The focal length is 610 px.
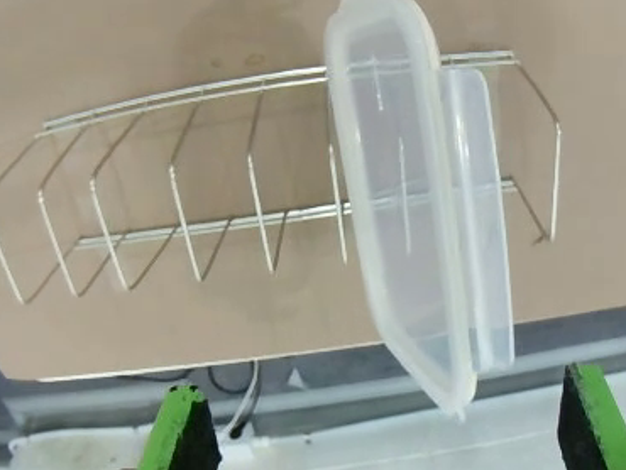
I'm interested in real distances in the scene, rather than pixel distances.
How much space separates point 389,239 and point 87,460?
5.742 ft

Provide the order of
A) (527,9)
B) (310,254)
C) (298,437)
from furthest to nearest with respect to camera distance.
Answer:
(298,437)
(310,254)
(527,9)

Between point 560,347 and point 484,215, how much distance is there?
148.9 centimetres

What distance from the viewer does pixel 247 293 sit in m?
0.43

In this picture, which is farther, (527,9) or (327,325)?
(327,325)

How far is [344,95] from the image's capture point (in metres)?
0.35

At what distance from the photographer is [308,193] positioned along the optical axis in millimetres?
390

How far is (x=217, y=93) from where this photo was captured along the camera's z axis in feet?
1.16

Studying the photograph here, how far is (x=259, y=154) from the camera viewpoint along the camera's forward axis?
38.2 centimetres

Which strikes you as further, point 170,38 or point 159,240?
point 159,240

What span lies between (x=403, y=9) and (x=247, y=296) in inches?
10.10

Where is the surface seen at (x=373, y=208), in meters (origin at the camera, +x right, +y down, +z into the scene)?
(0.038, -0.017, 0.388)

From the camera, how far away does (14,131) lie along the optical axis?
386mm

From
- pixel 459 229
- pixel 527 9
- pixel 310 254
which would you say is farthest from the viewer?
pixel 310 254

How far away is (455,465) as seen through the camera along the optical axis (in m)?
1.51

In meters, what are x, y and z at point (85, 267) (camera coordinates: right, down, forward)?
(-0.168, 0.023, 0.432)

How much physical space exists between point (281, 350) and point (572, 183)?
239mm

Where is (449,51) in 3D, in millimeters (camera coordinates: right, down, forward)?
(77, -108, 342)

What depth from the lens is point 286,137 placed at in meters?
0.38

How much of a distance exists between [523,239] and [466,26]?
0.15 meters

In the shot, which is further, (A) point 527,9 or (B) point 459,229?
(A) point 527,9

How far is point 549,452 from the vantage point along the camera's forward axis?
1.45 meters

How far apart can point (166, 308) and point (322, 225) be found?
0.14 metres
